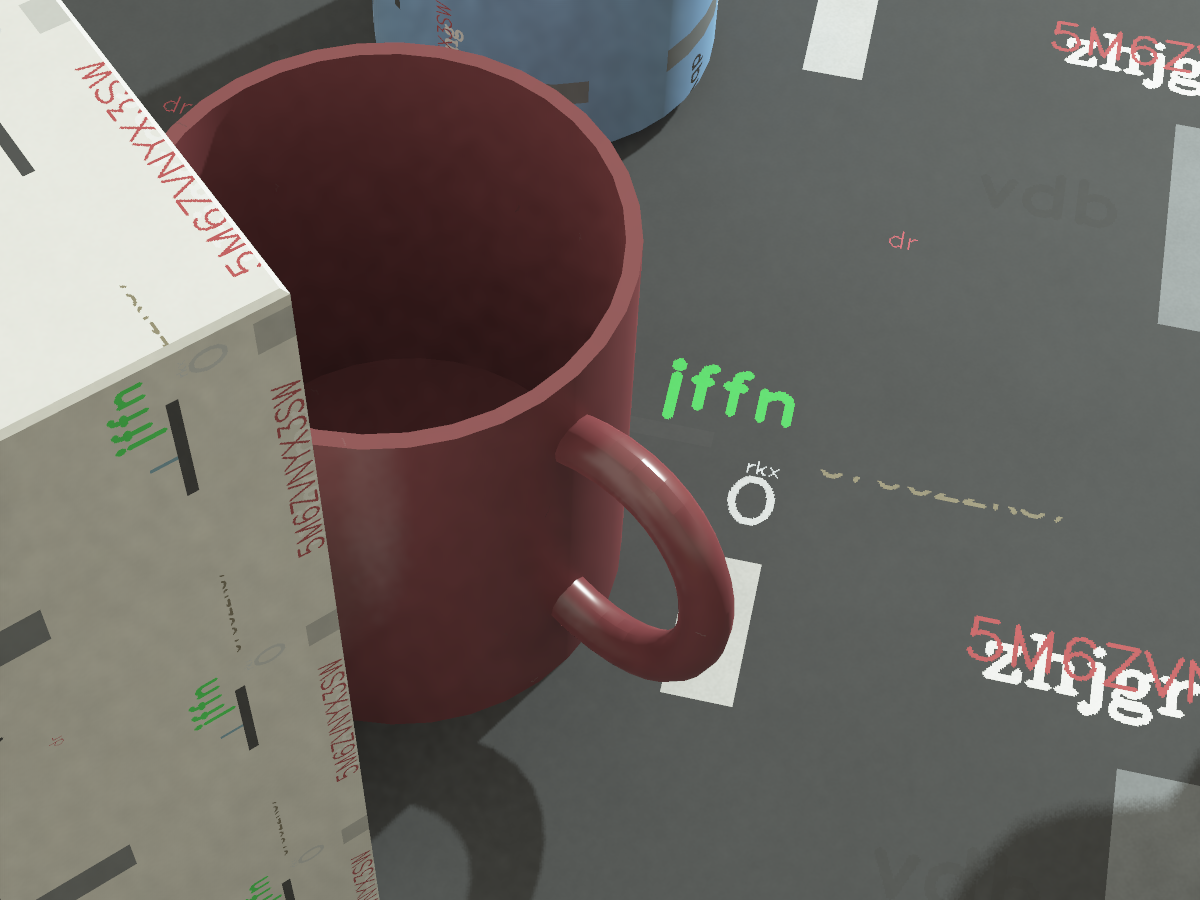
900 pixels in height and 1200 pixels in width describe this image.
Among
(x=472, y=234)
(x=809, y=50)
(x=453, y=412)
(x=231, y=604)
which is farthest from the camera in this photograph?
(x=809, y=50)

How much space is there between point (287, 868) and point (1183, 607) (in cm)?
20.1

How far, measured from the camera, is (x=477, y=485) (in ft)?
1.186

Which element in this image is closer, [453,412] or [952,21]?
[453,412]

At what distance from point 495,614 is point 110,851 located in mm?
105

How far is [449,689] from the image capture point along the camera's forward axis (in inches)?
16.49

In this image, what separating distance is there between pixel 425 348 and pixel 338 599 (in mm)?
97

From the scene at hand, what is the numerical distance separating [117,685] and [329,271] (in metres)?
0.175

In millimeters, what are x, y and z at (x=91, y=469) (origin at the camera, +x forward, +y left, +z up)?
(244, 58, -2)

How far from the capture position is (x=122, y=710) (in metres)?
0.287

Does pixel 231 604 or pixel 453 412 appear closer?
pixel 231 604

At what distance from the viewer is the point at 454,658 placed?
40.9 centimetres

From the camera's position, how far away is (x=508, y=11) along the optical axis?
1.541ft

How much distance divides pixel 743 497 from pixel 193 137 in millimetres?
145

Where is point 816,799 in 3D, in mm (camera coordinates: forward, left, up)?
(422, -43, -69)

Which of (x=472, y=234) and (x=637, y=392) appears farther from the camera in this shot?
(x=637, y=392)

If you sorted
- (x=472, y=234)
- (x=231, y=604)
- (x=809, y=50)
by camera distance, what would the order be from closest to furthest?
(x=231, y=604), (x=472, y=234), (x=809, y=50)

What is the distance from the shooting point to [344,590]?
0.385 m

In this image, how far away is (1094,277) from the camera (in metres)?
0.497

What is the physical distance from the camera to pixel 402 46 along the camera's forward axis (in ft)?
1.299

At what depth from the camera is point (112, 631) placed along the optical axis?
0.272m

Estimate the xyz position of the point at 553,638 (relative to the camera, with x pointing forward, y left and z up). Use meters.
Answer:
(0.425, 0.009, -0.038)

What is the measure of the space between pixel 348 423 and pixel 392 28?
0.328ft
